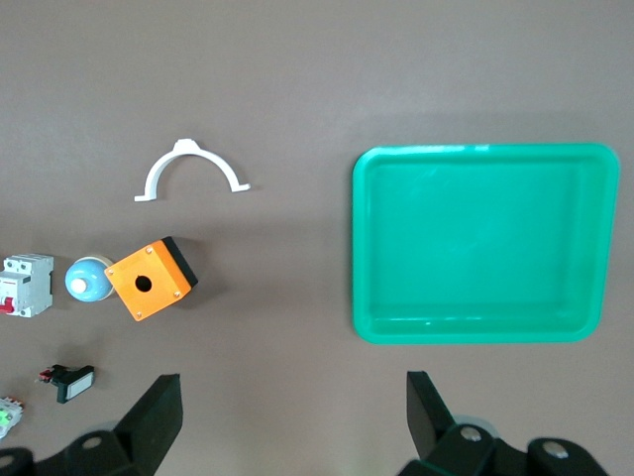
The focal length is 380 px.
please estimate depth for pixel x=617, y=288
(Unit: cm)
Roughly 53.1 centimeters
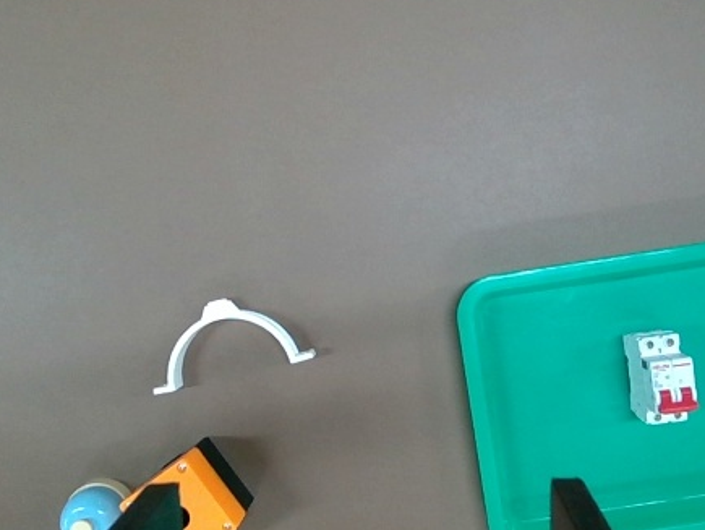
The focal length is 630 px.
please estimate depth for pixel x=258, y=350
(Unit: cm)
Roughly 60.1 centimeters
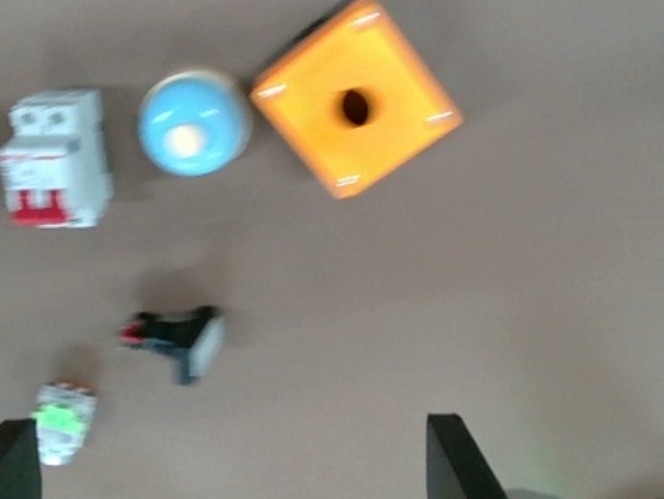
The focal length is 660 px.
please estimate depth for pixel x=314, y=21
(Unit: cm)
Roughly 37.3 centimeters
